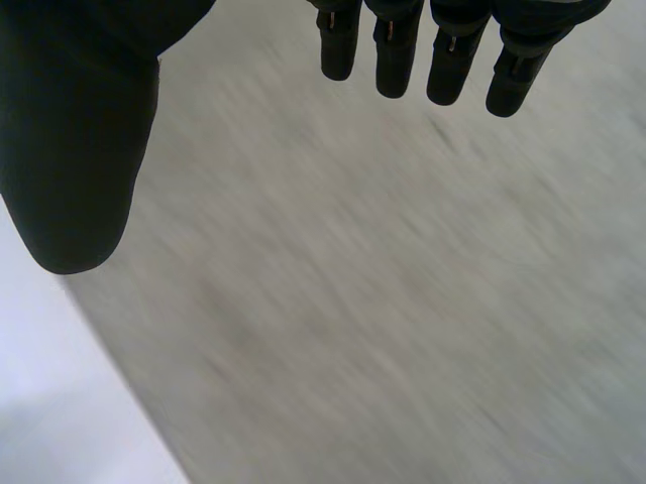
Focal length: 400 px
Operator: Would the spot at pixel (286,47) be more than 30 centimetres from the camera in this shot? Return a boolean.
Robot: true
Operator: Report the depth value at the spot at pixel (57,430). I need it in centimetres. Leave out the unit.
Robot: 49.6
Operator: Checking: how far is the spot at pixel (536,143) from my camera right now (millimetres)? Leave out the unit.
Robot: 591
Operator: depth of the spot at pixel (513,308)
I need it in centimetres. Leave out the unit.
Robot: 57.8
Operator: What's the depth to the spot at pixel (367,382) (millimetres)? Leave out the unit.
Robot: 557
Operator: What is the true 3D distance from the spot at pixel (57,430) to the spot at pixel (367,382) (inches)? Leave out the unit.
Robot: 16.0
